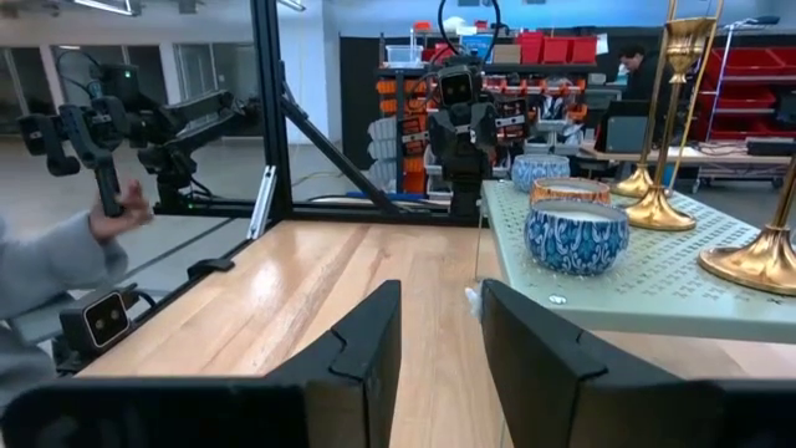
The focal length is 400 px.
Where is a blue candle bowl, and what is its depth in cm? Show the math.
Position in the image: (535, 167)
Edges: (511, 173), (569, 173)
Apparent size = 569 − 511 = 58 px
Physical size ≈ 6.0 cm
Distance from the camera = focal length × physical size ÷ apparent size = 400 × 6.0 ÷ 58 = 41.4 cm
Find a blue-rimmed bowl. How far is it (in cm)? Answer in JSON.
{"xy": [576, 229], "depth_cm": 23.4}
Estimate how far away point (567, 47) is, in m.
2.24
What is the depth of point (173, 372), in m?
0.37
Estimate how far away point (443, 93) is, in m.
0.57
